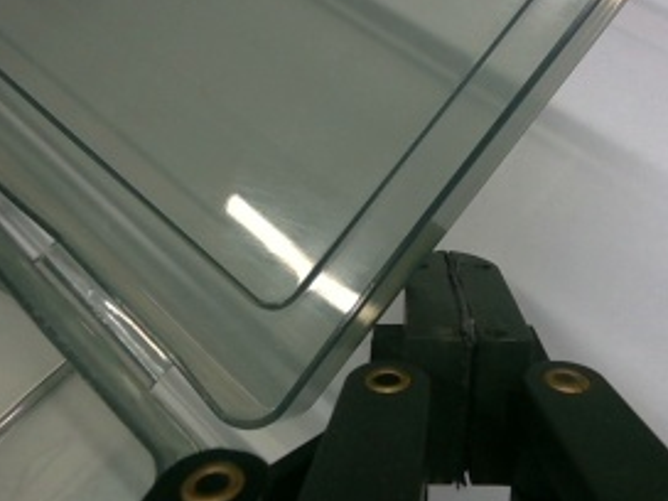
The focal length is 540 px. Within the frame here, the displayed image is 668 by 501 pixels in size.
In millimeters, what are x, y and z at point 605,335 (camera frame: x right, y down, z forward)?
(60, 19, 111)

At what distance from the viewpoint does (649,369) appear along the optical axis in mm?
106

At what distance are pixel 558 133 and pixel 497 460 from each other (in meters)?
0.10

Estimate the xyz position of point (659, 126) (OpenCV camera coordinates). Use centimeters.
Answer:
(8.7, -3.3, 13.3)

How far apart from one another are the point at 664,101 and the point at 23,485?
0.18 m

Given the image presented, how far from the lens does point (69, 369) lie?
0.367ft

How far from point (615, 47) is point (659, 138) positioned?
0.03m

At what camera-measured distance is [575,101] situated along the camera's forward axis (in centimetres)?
14.0

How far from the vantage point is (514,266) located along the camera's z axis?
0.397ft

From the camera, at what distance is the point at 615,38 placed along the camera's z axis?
14.9 cm

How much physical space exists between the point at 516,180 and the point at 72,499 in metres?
0.12

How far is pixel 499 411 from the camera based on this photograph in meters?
0.07

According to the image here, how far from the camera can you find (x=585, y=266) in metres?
0.12

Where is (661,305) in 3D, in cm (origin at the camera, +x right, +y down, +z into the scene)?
(7.4, 1.2, 11.2)

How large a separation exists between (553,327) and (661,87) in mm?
80

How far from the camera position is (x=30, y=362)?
0.12 metres

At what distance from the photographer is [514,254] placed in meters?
0.12
